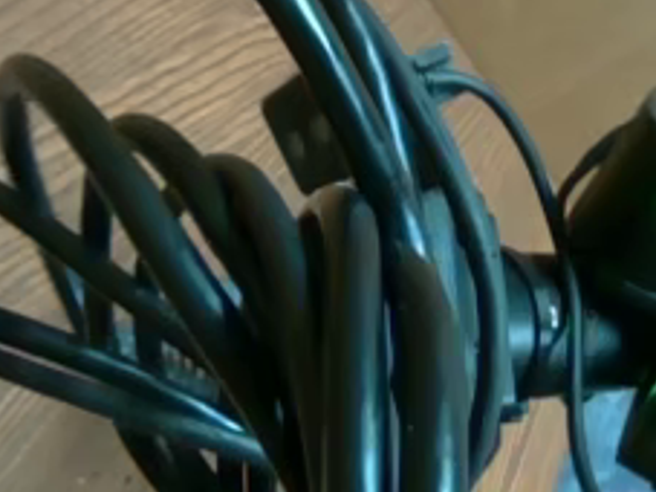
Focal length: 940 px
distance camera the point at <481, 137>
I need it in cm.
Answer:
85.3 cm
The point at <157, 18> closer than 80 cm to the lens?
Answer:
Yes
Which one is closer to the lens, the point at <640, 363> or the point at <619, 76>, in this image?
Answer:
The point at <640, 363>
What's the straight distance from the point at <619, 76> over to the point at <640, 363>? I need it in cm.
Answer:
55.2 cm
